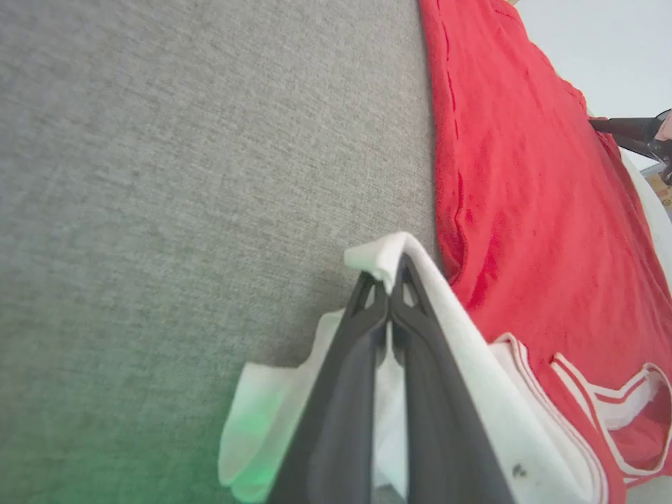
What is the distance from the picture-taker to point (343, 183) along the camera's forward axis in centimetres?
12.0

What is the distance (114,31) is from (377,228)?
0.311ft

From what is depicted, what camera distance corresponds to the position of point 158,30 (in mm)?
99

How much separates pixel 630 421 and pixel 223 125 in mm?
273

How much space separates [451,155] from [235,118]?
0.090 meters

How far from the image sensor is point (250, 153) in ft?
0.346

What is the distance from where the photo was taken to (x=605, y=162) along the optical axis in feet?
0.953

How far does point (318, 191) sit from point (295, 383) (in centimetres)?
6.0

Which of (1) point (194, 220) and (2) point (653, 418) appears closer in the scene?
(1) point (194, 220)

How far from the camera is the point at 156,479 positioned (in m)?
0.082

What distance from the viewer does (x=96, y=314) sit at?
0.081 meters

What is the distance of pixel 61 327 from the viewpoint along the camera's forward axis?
78 millimetres

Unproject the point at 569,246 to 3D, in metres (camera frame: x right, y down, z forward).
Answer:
(0.141, -0.003, 0.190)

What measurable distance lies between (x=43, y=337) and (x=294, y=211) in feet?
0.216

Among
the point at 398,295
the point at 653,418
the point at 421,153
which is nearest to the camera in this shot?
the point at 398,295

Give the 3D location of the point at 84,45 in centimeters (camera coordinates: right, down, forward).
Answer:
(-6.4, -5.2, 8.9)

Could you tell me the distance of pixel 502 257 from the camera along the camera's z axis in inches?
5.70

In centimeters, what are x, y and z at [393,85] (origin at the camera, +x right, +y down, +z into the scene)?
(2.5, -7.4, 14.6)

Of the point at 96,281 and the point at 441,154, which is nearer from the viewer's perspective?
the point at 96,281

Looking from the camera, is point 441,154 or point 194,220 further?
point 441,154

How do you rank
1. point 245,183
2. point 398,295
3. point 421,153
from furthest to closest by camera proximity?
point 421,153 > point 245,183 > point 398,295

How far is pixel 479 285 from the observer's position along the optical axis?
5.28 inches

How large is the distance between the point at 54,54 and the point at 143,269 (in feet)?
0.185
